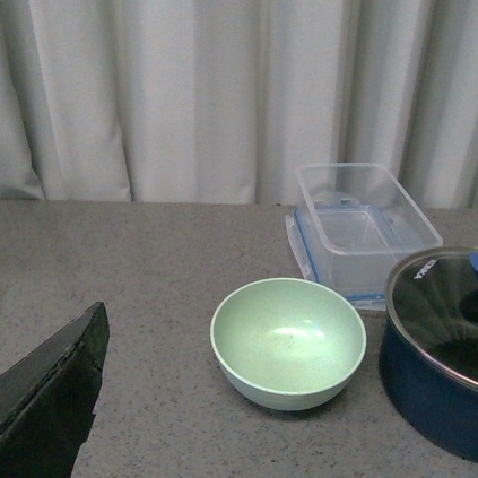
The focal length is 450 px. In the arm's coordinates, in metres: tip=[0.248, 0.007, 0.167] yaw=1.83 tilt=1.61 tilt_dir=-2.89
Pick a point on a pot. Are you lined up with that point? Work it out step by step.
Pot: at (434, 371)
Spot straight below the gripper: below the image
Gap right in the image ≈ 0.124 m
Gap up in the image ≈ 0.155 m
Image right, in the arm's axes = (cos(yaw), sin(yaw)) = (cos(1.83), sin(1.83)) = (-0.256, 0.967)
Image up, in the arm's axes = (-sin(yaw), cos(yaw)) = (-0.967, -0.256)
Move = gap right × image right + gap up × image up = 0.124 × (-0.256, 0.967) + 0.155 × (-0.967, -0.256) = (-0.182, 0.080) m
New position = tip + move = (0.248, 0.007) + (-0.182, 0.080) = (0.066, 0.087) m
Length of the move = √((-0.182)² + 0.080²) = 0.199 m
Lined up (within 0.02 m)? 0.199 ≥ 0.02, so no
